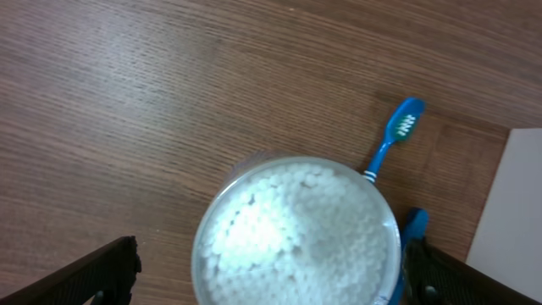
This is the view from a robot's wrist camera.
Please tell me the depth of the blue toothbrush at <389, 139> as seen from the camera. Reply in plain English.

The distance from the camera to the blue toothbrush at <389, 139> is 0.181 meters.

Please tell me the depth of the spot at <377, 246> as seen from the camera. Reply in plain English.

The distance from the camera to the spot at <377, 246> is 0.108 meters.

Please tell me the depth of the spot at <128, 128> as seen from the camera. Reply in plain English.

The distance from the camera to the spot at <128, 128> is 0.170 meters.

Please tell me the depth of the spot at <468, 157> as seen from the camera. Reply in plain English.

The distance from the camera to the spot at <468, 157> is 0.200 meters.

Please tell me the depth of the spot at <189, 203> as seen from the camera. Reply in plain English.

The distance from the camera to the spot at <189, 203> is 0.177 meters.

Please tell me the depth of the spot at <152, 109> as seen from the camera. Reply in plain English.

The distance from the camera to the spot at <152, 109> is 0.171 meters.

